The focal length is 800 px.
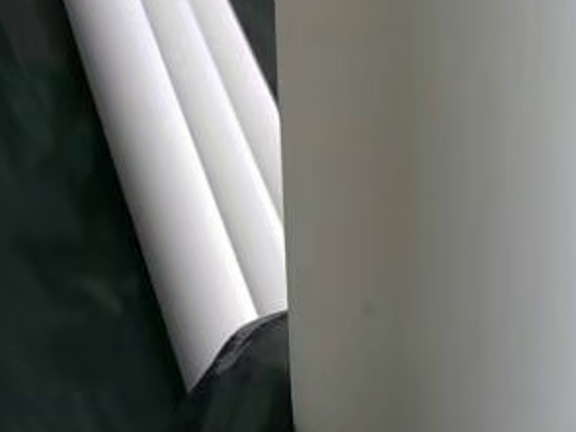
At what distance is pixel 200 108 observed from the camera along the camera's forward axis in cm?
34.9

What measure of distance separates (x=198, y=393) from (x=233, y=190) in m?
0.270

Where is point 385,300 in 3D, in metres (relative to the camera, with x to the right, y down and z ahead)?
(0.007, 0.006, 0.057)

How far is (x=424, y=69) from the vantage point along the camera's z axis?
0.054 m

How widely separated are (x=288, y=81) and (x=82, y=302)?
23.1cm

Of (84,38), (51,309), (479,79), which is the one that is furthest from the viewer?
(84,38)

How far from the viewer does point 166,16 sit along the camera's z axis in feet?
1.187

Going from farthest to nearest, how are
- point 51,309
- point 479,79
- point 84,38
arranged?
point 84,38 > point 51,309 > point 479,79

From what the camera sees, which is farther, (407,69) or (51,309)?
(51,309)

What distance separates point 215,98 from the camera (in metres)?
0.361

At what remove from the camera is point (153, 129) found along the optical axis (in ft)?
1.068

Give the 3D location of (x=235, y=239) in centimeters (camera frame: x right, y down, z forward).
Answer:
(-2.0, 1.0, 32.8)

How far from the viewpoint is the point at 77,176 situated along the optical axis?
0.302 m

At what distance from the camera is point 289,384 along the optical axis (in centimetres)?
7.1

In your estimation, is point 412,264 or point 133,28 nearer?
point 412,264

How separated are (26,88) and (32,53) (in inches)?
0.70

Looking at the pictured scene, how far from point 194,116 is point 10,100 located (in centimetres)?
7.5

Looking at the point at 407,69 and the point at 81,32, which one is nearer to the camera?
the point at 407,69

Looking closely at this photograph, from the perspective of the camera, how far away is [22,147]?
28.9cm

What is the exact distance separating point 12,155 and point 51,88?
3.9 centimetres

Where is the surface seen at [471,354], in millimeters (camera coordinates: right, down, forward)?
(13, 10, 55)

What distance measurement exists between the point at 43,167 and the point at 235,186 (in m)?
0.080

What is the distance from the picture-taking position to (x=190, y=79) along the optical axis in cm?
35.4
